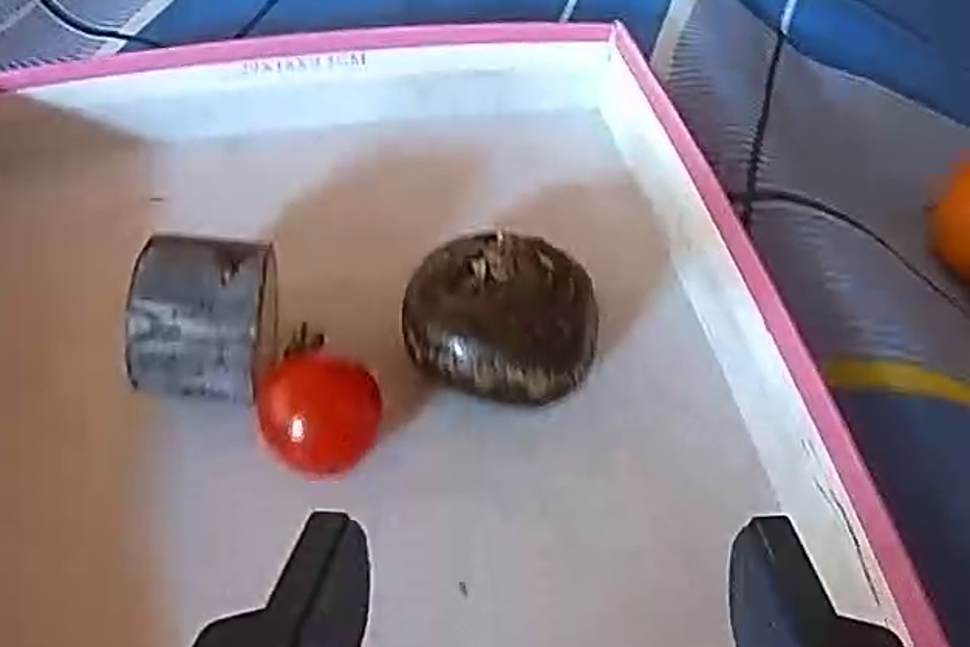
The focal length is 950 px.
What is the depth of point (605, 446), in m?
0.208
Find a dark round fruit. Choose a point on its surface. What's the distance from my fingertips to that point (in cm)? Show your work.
Where the fingertips would meet: at (542, 535), depth: about 13.1 cm
Dark round fruit: at (495, 314), depth: about 20.2 cm
Forward = object depth - fingertip depth = 20.2 - 13.1 = 7.1 cm
Right of the fingertips: about -1.0 cm
Down from the fingertips: about -2.9 cm
Distance = sqrt(forward^2 + right^2 + down^2) = sqrt(7.1^2 + (-1.0)^2 + (-2.9)^2) = 7.7 cm
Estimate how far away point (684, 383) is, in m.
0.223
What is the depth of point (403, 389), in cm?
21.1
